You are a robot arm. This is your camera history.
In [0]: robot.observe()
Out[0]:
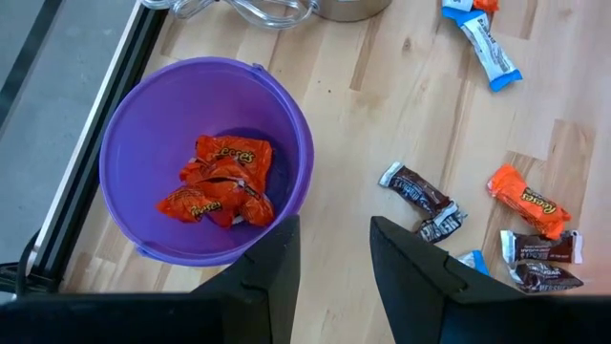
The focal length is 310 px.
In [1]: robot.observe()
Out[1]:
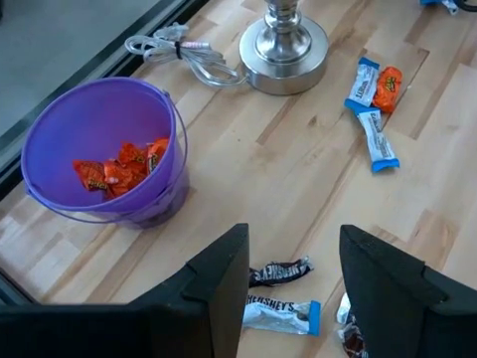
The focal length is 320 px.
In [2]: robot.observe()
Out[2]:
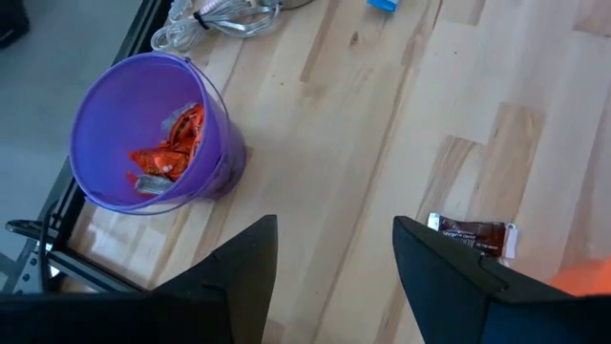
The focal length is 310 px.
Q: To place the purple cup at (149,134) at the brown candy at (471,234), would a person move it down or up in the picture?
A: down
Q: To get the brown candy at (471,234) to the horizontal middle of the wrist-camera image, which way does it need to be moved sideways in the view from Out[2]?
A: left
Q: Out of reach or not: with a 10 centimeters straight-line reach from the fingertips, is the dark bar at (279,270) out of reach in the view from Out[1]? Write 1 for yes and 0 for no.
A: 1
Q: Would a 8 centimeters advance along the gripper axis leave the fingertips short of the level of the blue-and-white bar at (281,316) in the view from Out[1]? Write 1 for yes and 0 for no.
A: 1
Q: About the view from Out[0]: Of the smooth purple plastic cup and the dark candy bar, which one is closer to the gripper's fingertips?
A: the smooth purple plastic cup
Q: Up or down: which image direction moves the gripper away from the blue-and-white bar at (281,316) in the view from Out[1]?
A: up
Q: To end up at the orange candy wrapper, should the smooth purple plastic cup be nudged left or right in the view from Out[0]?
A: right
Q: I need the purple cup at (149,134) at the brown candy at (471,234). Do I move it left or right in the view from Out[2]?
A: right
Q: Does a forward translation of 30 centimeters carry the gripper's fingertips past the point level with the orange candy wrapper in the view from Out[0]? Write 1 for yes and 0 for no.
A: 1
